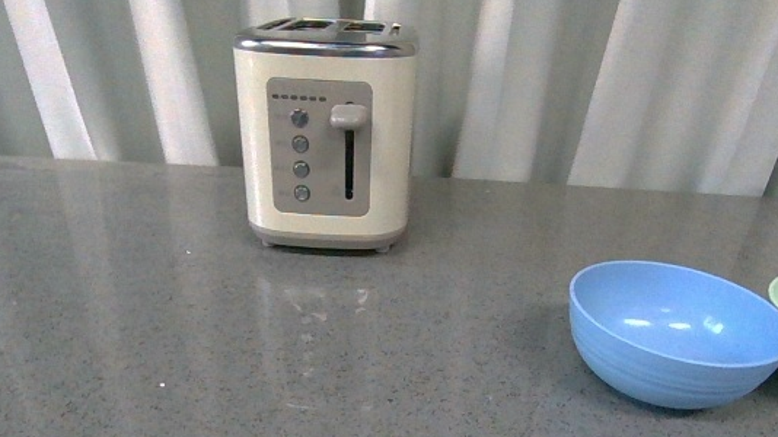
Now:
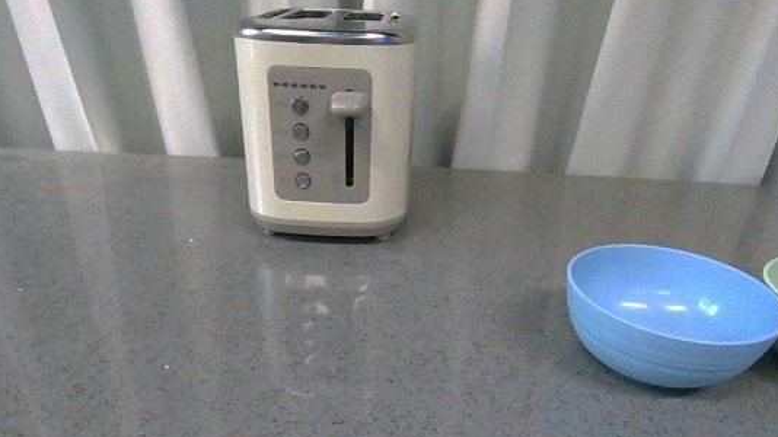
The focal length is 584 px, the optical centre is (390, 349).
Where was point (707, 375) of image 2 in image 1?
[712, 397]
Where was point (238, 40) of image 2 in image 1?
[237, 51]
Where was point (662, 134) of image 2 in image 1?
[664, 146]
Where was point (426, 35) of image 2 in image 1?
[427, 45]
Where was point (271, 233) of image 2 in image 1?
[270, 245]
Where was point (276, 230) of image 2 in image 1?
[274, 243]
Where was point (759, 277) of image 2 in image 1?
[765, 295]
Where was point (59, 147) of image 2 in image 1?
[57, 156]
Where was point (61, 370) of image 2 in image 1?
[54, 388]
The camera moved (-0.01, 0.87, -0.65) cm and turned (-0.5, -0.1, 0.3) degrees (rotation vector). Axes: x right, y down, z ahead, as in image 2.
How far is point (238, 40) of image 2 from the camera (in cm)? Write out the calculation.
In image 1: (237, 51)
Lens distortion: small
Corrected for the turn = (237, 51) rotated by (0.5, 0.1, -0.3) degrees = (236, 45)
Disparity in y = 45 - 40 = 5 px, too small to triangulate
Depth ≈ 46.5 cm
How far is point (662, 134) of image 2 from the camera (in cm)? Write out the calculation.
In image 1: (664, 146)
Lens distortion: small
Corrected for the turn = (664, 146) rotated by (0.5, 0.1, -0.3) degrees = (665, 139)
Disparity in y = 139 - 134 = 5 px, too small to triangulate
Depth ≈ 75.4 cm
